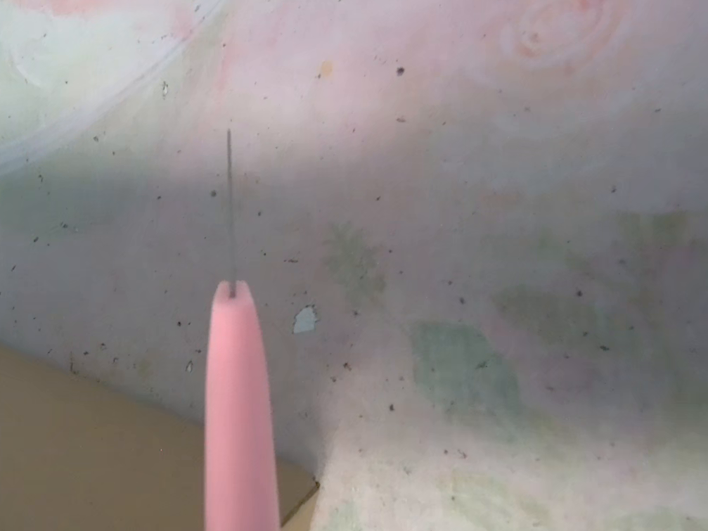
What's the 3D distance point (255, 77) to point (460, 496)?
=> 19.4 cm
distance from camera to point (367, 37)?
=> 22.7 cm
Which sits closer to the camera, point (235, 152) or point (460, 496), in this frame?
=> Point (460, 496)
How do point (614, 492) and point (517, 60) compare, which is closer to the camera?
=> Point (614, 492)
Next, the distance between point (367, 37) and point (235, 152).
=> 7.4 cm
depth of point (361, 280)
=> 20.9 cm
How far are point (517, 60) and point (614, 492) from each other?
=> 15.3 cm
